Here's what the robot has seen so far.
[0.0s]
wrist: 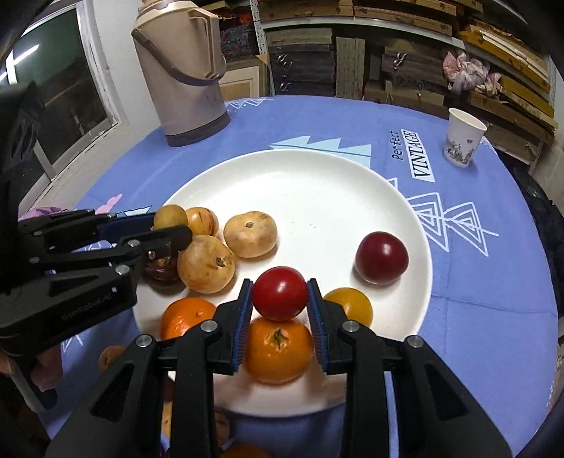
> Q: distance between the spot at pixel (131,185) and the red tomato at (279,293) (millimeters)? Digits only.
386
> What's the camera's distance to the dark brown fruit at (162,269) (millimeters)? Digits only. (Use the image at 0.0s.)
159
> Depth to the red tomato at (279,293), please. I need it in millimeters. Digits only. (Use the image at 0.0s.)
103
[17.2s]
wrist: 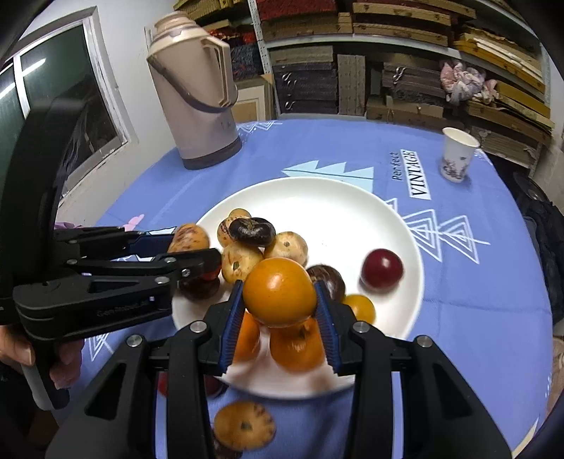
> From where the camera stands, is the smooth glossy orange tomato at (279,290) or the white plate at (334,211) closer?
smooth glossy orange tomato
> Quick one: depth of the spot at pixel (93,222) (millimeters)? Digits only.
959
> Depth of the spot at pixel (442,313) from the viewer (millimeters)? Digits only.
161
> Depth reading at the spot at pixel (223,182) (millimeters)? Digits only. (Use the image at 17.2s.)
393
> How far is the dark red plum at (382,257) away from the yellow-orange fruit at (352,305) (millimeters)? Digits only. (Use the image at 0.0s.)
42
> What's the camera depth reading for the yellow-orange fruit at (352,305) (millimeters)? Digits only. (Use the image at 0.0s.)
118
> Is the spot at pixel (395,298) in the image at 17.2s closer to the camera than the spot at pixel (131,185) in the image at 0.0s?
Yes.
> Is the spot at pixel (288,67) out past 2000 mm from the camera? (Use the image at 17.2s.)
No.
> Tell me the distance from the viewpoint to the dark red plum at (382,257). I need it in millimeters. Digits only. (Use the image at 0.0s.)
137
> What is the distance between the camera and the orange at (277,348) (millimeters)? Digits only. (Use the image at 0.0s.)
105
